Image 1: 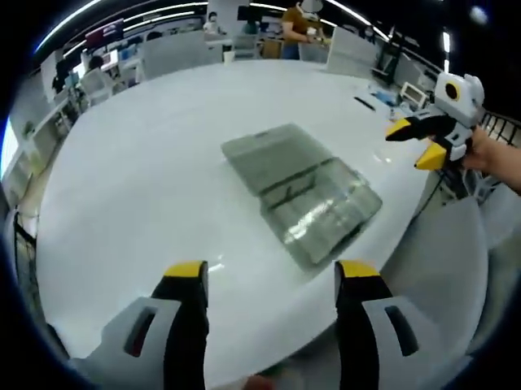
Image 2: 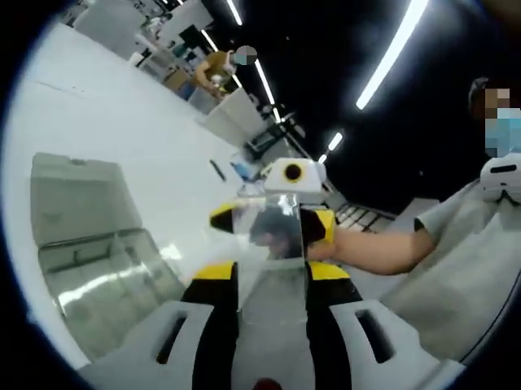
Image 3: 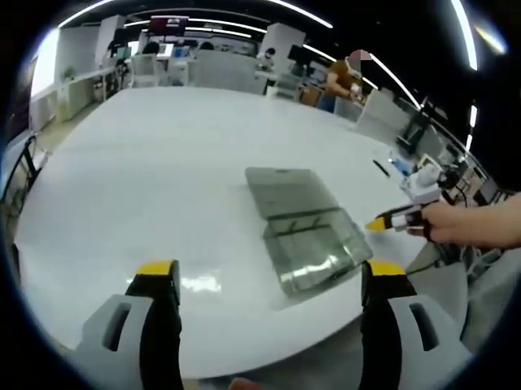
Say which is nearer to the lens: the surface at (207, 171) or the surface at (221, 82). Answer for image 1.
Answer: surface at (207, 171)
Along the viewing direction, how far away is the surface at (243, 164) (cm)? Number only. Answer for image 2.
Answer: 127.0
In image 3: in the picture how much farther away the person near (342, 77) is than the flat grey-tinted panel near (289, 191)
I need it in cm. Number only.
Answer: 95.3
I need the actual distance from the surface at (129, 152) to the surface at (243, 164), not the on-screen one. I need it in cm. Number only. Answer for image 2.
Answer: 100.1
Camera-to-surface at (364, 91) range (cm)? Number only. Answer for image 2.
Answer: 196.7
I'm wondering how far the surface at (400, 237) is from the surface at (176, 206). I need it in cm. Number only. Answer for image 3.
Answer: 55.3
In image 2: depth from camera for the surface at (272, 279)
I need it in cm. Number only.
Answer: 9.4
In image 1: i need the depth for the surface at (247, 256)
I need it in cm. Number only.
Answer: 21.3
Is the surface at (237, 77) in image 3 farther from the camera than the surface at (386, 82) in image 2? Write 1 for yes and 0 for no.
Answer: 0
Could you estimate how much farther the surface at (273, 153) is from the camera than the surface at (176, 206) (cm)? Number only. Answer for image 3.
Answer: 21.8
